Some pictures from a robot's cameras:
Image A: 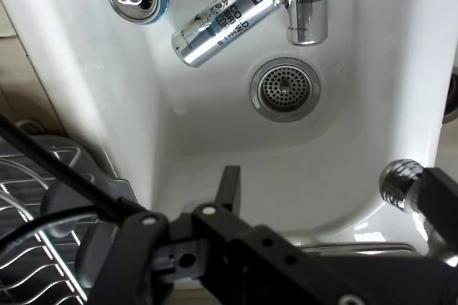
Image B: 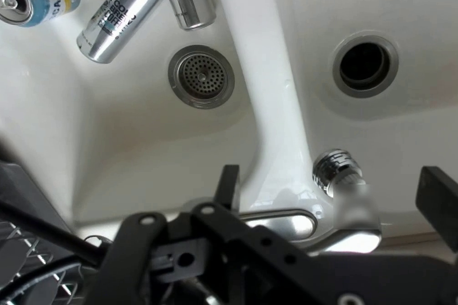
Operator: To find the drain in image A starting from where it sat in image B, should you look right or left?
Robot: right
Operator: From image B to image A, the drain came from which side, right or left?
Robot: left
